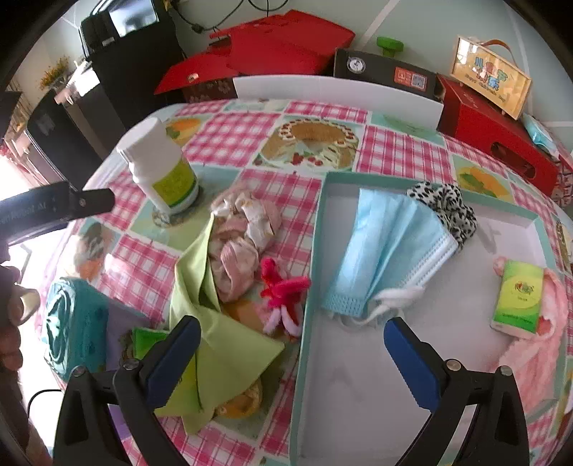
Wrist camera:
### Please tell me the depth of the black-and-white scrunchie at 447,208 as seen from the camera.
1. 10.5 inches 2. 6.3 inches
2

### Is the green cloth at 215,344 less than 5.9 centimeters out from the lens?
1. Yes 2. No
2

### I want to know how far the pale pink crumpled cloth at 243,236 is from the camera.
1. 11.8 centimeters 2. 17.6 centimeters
2

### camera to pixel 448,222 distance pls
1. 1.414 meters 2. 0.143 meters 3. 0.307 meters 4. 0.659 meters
2

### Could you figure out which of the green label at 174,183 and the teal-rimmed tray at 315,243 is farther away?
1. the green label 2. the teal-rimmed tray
1

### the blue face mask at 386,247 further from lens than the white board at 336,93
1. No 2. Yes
1

